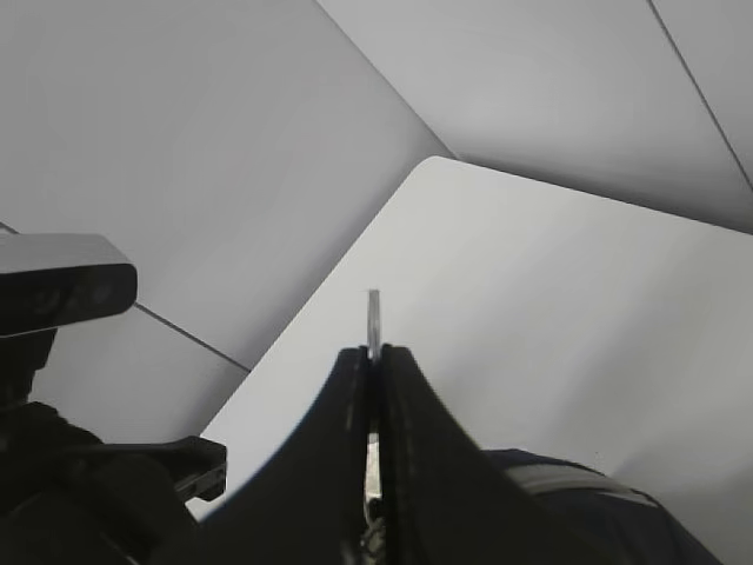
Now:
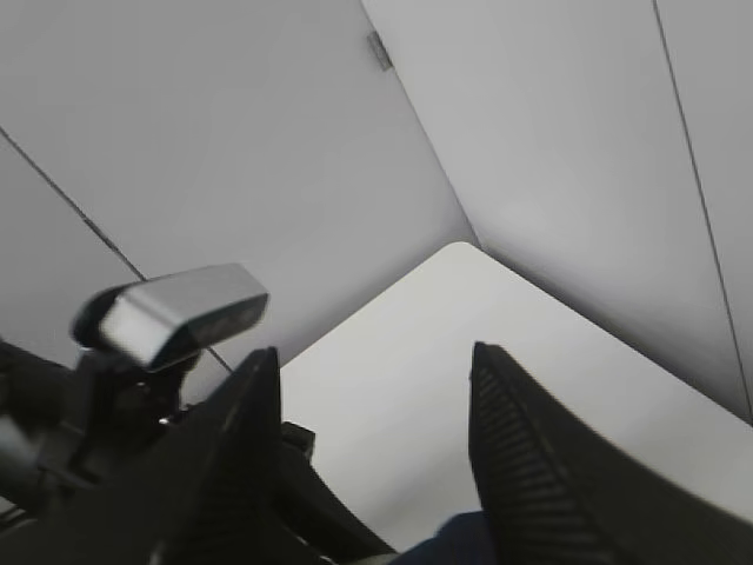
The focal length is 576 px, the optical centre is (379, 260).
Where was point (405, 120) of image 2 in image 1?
[330, 39]
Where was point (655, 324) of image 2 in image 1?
[645, 170]
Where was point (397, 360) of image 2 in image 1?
[385, 299]
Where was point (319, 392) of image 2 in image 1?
[316, 354]
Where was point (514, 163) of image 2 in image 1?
[441, 36]
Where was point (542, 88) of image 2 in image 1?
out of view
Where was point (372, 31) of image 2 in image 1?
out of view
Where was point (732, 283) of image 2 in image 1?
[704, 72]
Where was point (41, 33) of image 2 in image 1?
out of view
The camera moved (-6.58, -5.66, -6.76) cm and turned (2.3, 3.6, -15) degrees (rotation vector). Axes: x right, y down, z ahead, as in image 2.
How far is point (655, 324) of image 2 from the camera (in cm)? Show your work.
Same point in image 1: (645, 170)
Lens distortion: small
With the camera's turn undone = (645, 170) rotated by (-2.3, -3.6, 15) degrees = (613, 260)
Parallax in y = 260 - 324 = -64 px
Pixels from centre = 260 - 260 = 0 px
Depth = (focal length · move down - pixels from centre · move ahead) / parallax = (576 · (-5.66) - 0 · (-6.76)) / (-64) = (-3260.16 - 0) / (-64) = -3260.16 / (-64) = 50.9 cm
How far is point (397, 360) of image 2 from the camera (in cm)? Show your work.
Same point in image 1: (385, 299)
Lens distortion: small
With the camera's turn undone = (385, 299) rotated by (-2.3, -3.6, 15) degrees = (336, 318)
Parallax in x = 336 - 397 = -61 px
Pixels from centre = 336 - 379 = -43 px
Depth = (focal length · move right - pixels from centre · move ahead) / parallax = (576 · (-6.58) - (-43) · (-6.76)) / (-61) = (-3790.08 - 290.68) / (-61) = -4080.76 / (-61) = 66.9 cm
